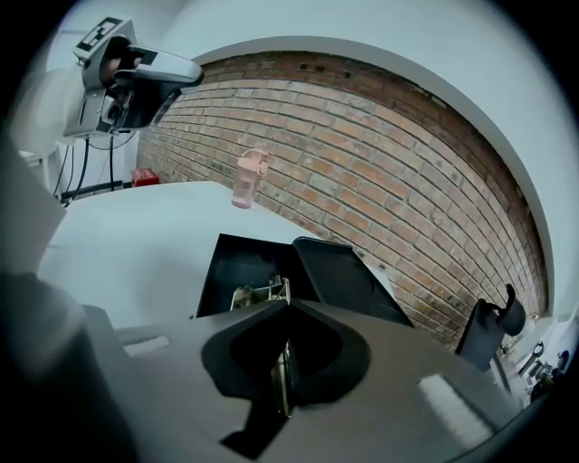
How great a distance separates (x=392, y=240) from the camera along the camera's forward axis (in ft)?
1.540

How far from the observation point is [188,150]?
73.3 centimetres

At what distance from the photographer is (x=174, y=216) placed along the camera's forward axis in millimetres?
271

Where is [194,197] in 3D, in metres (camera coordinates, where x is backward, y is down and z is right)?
(-0.383, -0.110, -0.302)

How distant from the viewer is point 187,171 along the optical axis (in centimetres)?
78.6

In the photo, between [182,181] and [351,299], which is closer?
[351,299]

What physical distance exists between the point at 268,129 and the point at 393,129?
50.5 centimetres

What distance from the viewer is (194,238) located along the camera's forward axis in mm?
250

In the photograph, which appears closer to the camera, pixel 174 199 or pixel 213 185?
pixel 174 199

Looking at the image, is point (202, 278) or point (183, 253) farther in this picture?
point (183, 253)

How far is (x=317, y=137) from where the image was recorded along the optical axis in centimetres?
46.2

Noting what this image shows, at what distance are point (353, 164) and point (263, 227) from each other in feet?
1.293

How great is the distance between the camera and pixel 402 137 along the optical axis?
0.349m

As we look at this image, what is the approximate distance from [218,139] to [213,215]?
0.573 meters

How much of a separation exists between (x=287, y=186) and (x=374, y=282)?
1.587ft

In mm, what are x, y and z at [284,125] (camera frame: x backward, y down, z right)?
(-491, -449, -19)

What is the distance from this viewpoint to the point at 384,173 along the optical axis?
1.360ft

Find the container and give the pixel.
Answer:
(216, 261)
